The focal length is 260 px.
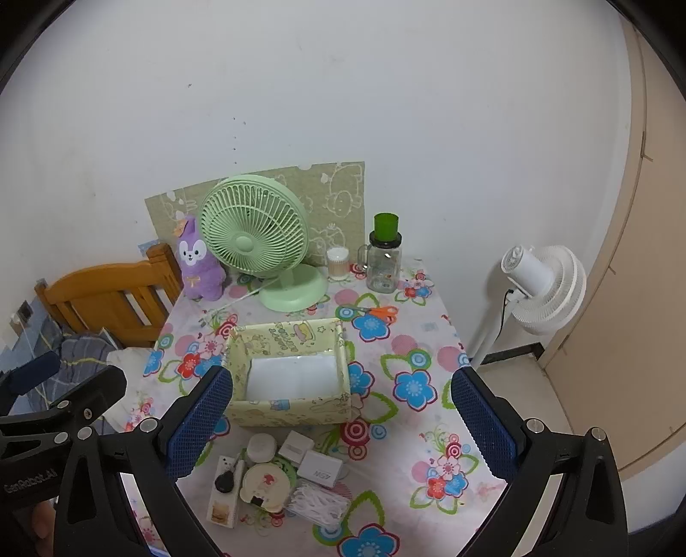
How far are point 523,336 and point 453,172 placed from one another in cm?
104.7

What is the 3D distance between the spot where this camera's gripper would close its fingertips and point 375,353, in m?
0.394

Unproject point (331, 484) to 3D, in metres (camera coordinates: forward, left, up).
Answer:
(0.304, 0.014, -0.271)

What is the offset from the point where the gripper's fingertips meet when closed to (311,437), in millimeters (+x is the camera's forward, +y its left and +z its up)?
(256, 49, -199)

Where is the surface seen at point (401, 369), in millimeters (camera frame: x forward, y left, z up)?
(477, -114, -144)

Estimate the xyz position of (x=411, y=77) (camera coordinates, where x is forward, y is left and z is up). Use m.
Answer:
(0.430, -0.158, 0.488)

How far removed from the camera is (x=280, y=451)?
34.7 centimetres

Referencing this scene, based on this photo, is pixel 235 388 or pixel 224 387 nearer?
pixel 224 387

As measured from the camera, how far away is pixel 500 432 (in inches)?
2.53

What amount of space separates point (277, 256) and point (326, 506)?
42.1 centimetres

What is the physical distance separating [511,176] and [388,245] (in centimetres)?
46.2

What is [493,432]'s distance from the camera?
6.9cm

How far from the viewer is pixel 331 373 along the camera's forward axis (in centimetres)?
47.2

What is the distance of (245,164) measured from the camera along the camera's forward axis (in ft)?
1.792

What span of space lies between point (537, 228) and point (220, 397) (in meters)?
0.996

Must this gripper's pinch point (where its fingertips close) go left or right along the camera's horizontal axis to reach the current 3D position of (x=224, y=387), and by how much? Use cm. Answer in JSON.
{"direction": "left", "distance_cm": 5.1}

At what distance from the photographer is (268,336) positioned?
0.459 m

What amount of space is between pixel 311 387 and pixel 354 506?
22.5cm

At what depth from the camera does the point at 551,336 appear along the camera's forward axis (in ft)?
3.561

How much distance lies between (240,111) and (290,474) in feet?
2.339

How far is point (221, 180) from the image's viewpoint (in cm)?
56.3

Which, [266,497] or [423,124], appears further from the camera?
[423,124]

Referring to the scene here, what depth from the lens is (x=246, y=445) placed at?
0.372 metres

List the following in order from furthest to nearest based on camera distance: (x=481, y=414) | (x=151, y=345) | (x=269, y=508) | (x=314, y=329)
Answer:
(x=151, y=345)
(x=314, y=329)
(x=269, y=508)
(x=481, y=414)

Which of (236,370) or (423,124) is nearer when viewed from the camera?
(236,370)

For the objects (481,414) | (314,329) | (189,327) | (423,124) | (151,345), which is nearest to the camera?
(481,414)

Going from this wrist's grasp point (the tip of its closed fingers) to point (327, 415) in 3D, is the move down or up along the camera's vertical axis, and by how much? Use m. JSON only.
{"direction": "down", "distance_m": 0.149}
